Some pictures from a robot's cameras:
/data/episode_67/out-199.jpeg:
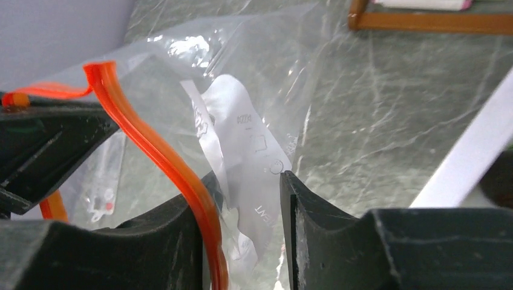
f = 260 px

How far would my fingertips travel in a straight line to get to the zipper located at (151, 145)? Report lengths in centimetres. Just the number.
6.6

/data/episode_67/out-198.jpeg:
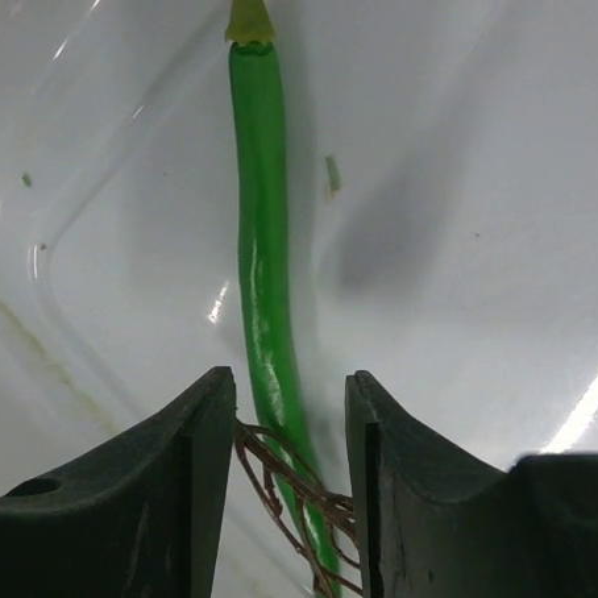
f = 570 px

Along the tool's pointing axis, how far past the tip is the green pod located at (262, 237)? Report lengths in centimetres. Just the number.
3.9

